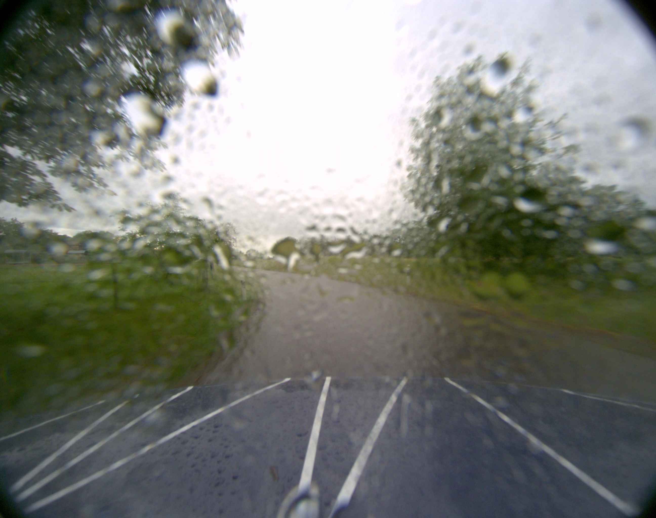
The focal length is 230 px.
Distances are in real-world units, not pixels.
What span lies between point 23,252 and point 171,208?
6399 centimetres

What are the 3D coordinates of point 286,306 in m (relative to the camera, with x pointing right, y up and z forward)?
(-1.55, -1.61, 8.31)

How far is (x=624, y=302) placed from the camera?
297 inches

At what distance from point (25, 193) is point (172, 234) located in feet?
16.8

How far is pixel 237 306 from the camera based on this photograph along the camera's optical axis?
814 cm

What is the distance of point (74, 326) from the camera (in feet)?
17.1

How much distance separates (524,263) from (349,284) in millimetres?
8886

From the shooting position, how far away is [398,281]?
35.7 ft

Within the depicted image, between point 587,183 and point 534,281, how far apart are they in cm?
412

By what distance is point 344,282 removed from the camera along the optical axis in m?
15.0

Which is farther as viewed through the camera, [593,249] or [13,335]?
[593,249]

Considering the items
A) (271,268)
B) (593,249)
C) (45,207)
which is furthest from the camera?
(271,268)

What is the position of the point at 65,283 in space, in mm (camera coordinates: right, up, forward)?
(-15298, -1242, 13338)

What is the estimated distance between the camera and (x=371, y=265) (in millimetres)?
17799

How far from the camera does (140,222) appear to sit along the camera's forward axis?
9.44 meters

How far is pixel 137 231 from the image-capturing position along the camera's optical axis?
9105mm

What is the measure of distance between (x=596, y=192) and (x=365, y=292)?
10.5 m

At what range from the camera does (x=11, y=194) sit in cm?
488

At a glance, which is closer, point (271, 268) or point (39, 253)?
point (271, 268)

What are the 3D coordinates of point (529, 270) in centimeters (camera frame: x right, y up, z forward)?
(878, -39, 1013)

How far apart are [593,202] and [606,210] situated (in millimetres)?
990

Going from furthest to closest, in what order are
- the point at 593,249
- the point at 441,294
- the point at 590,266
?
the point at 590,266, the point at 593,249, the point at 441,294

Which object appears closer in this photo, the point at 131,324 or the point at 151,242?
the point at 131,324
